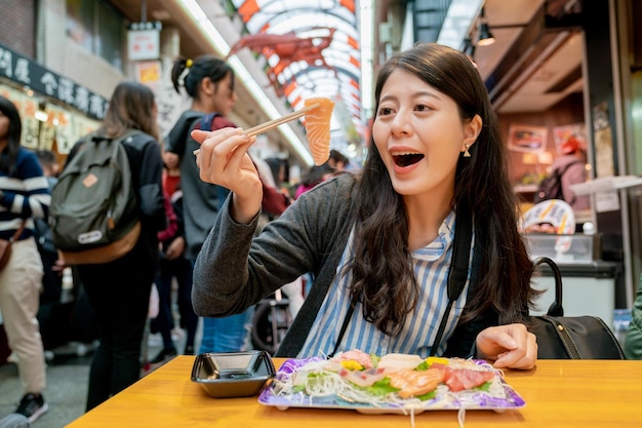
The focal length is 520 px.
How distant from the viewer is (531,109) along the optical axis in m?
8.71

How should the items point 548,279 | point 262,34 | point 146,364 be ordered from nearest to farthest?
point 548,279
point 146,364
point 262,34

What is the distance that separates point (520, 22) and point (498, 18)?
0.97 ft

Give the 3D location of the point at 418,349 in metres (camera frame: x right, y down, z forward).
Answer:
(0.26, 0.37, 1.41)

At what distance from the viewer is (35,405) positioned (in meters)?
2.73

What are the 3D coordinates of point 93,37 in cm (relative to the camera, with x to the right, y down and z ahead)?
(-405, -315, 933)

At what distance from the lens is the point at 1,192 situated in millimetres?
2646

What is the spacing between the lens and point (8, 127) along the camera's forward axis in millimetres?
2730

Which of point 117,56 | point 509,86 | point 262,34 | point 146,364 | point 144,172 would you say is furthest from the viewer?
point 117,56

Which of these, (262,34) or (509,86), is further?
(509,86)

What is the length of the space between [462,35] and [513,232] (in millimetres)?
3961

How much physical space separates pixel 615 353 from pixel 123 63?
35.5ft

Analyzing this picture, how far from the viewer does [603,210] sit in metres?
4.44

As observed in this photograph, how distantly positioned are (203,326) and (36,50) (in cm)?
698

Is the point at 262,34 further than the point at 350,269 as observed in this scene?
Yes

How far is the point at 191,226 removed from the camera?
2.44m

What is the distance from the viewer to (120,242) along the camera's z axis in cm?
237

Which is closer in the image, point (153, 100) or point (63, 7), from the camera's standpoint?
point (153, 100)

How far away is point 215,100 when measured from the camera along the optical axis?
2.60m

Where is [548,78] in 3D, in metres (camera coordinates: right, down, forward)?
(3.01, -1.79, 6.93)

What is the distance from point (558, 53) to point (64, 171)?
531 cm

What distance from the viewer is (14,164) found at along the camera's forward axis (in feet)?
8.96

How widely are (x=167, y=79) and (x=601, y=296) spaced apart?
5305 millimetres
